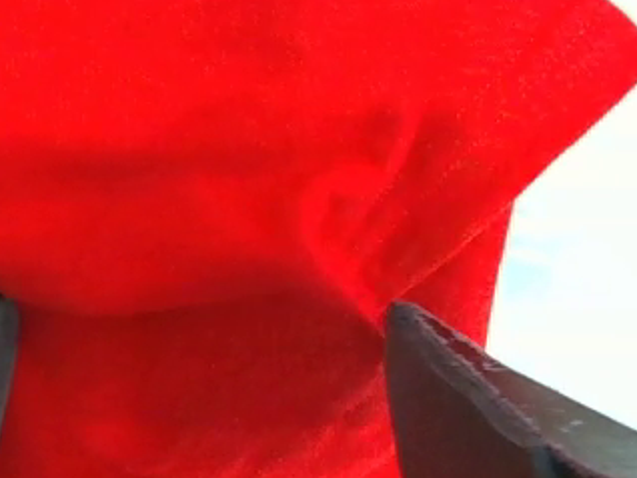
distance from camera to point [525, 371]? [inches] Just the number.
8.1
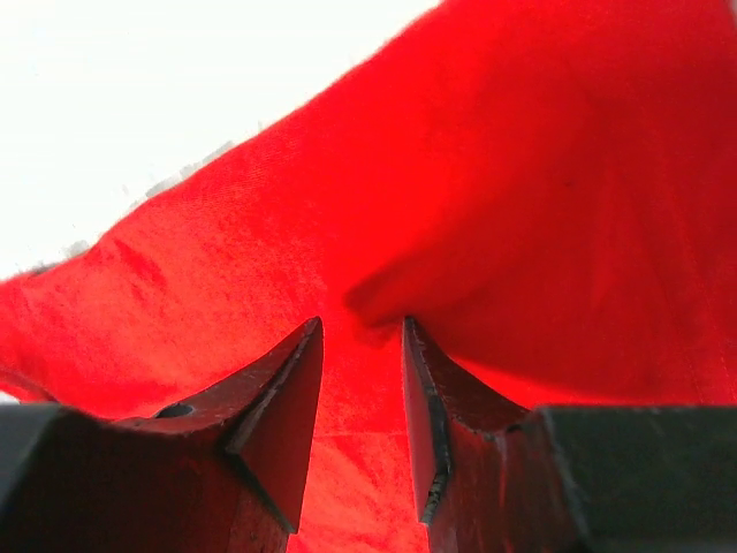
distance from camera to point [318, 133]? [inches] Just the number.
5.1
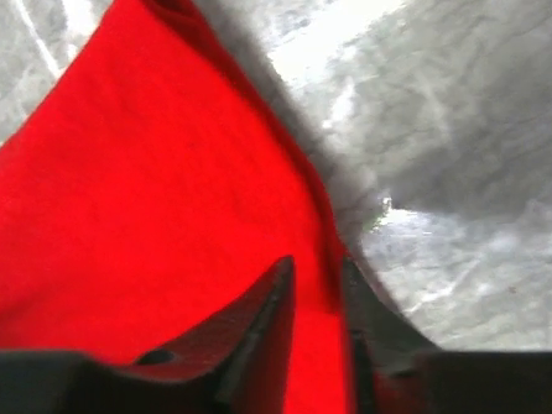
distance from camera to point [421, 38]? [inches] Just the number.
5.1
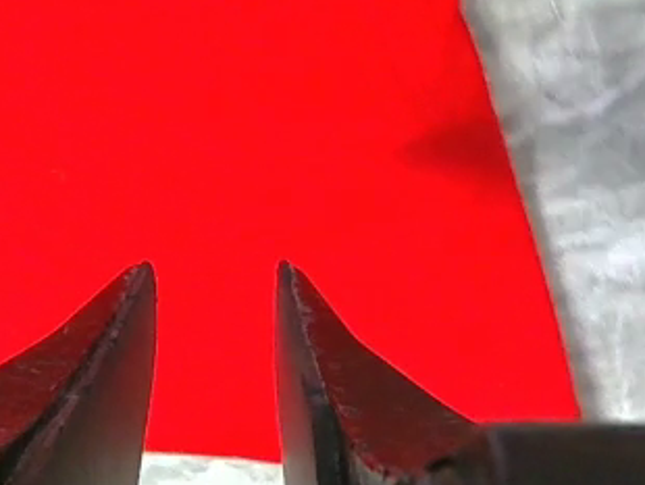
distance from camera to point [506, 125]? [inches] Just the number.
6.6
